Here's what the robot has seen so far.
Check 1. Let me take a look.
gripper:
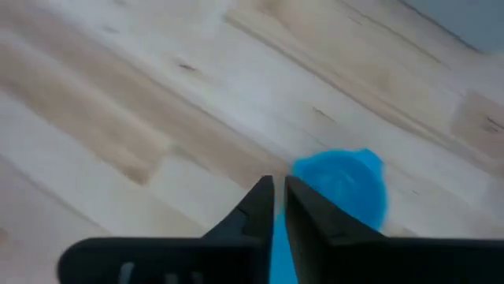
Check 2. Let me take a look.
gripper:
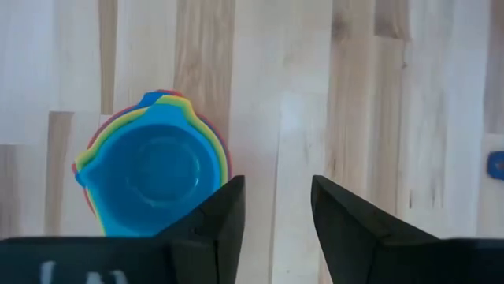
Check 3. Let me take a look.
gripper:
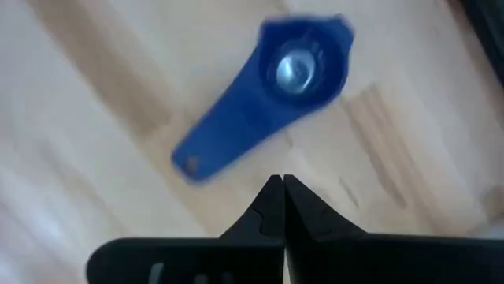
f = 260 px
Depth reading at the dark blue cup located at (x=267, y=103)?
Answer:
5.9 inches
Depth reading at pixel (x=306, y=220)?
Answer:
2.6 inches
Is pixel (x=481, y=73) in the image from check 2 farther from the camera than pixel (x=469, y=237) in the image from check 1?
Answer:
Yes
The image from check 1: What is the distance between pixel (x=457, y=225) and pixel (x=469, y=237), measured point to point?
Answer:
0.5 inches
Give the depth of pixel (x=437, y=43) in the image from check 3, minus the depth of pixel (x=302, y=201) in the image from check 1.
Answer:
3.3 inches
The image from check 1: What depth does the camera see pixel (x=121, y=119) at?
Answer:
8.3 inches
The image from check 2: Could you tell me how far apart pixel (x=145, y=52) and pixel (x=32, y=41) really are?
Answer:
3.0 inches
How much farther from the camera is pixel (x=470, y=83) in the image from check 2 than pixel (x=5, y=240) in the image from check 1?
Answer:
2.4 inches
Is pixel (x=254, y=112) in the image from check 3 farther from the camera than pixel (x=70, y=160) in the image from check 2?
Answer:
No
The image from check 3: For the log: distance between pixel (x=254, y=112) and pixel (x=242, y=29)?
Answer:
2.1 inches
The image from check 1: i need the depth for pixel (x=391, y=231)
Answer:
8.1 inches
